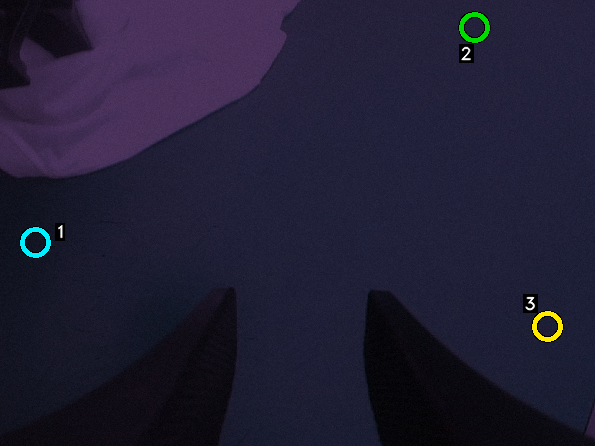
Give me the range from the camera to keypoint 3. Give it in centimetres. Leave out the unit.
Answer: 43
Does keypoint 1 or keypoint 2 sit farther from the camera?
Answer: keypoint 2
